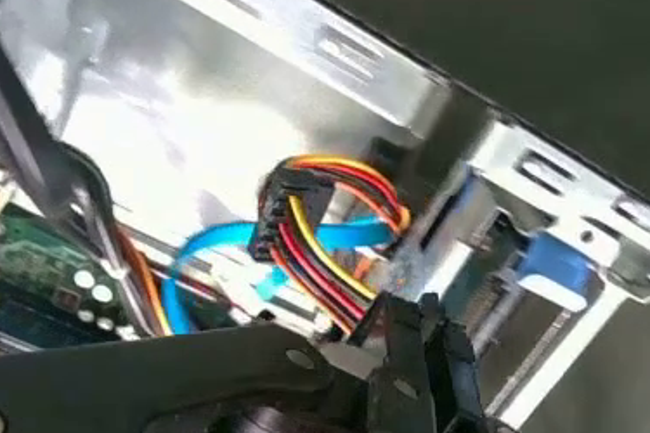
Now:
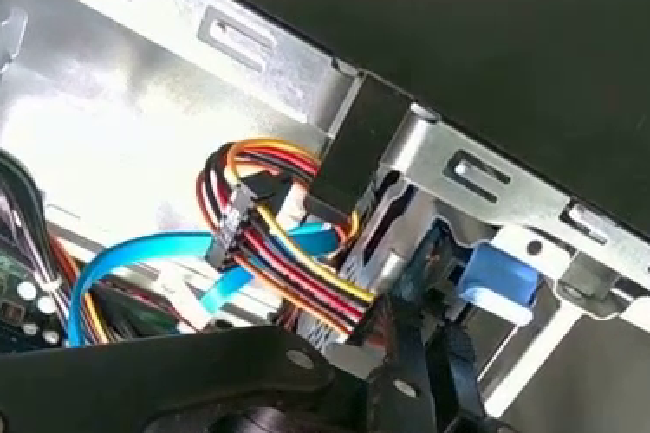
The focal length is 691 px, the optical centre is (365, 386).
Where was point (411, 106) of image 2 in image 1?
[491, 111]
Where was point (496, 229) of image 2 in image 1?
[552, 219]
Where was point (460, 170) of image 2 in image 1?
[528, 167]
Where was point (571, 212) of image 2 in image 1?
[622, 204]
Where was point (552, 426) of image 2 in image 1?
[580, 408]
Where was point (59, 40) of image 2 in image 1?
[123, 46]
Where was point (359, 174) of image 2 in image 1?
[440, 168]
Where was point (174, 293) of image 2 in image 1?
[228, 282]
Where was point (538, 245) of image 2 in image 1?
[589, 234]
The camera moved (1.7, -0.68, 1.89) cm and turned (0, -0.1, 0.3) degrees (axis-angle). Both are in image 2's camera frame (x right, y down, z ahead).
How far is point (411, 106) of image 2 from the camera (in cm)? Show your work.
In image 1: (491, 111)
Lens distortion: small
With the camera's turn undone = (491, 111) rotated by (0, 0.1, -0.3) degrees = (491, 110)
Parallax in x = 491 - 411 = 80 px
Pixels from centre = 491 - 365 = 126 px
Depth = (focal length * move right - pixels from centre * move ahead) / parallax = (691 * 1.7 - 126 * 1.89) / 80 = (1174.7 - 238.14) / 80 = 936.56 / 80 = 11.7 cm
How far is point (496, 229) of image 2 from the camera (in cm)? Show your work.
In image 1: (552, 219)
Lens distortion: small
With the camera's turn undone = (552, 219) rotated by (0, 0.1, -0.3) degrees = (552, 218)
Parallax in x = 552 - 496 = 56 px
Pixels from centre = 552 - 365 = 187 px
Depth = (focal length * move right - pixels from centre * move ahead) / parallax = (691 * 1.7 - 187 * 1.89) / 56 = (1174.7 - 353.43) / 56 = 821.27 / 56 = 14.7 cm
